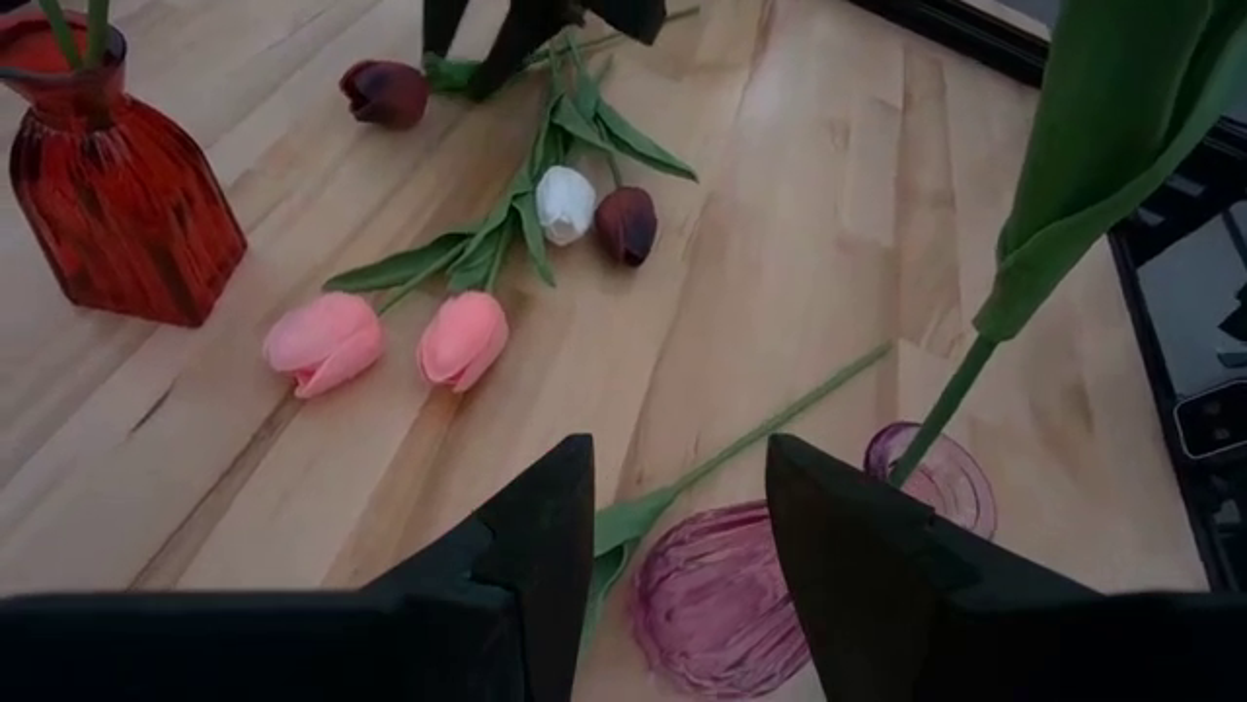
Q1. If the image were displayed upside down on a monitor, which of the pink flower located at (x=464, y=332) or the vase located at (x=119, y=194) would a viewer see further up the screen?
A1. the pink flower

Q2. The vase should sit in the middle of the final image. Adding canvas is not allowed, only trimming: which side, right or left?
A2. right

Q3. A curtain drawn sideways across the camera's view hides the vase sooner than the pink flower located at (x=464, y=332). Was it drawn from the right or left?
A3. left

